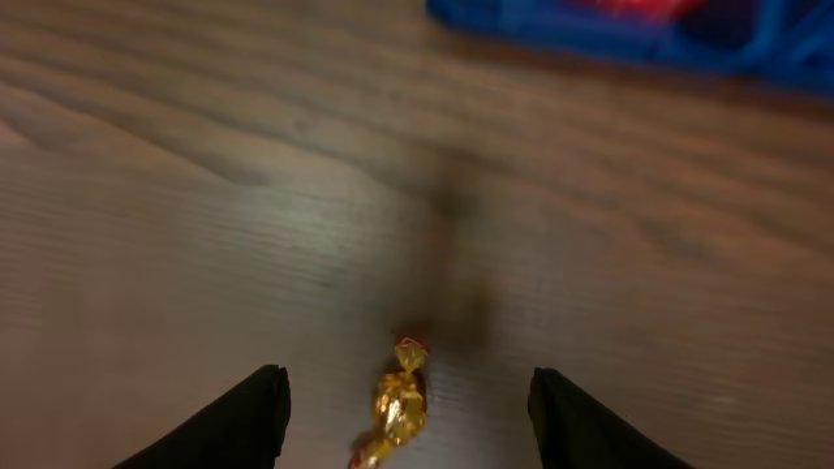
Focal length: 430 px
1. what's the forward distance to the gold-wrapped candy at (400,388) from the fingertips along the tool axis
~1.9 inches
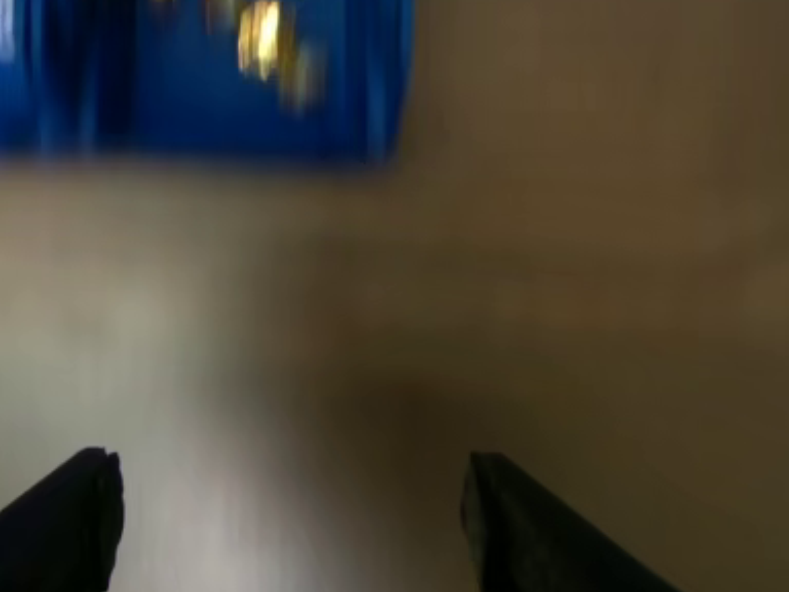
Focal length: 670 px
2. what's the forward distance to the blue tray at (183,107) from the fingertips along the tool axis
~6.8 inches
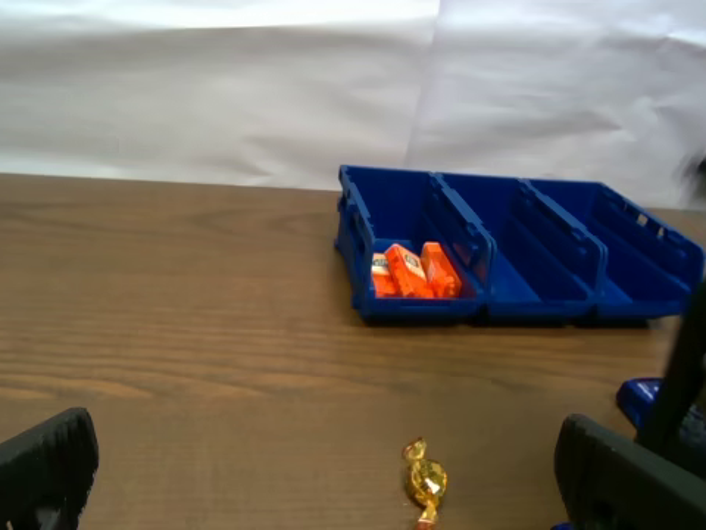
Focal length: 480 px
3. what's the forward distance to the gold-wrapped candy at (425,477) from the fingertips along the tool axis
~4.5 inches
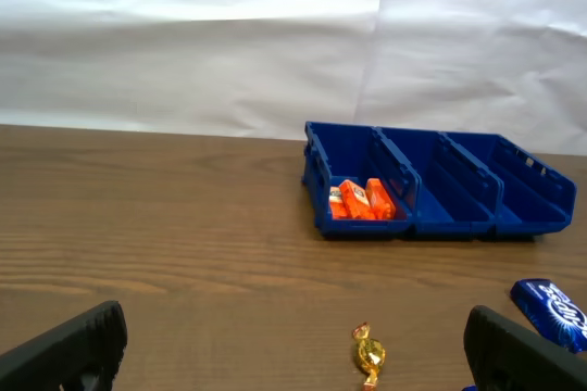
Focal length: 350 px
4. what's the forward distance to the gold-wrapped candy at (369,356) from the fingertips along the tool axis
~4.4 inches
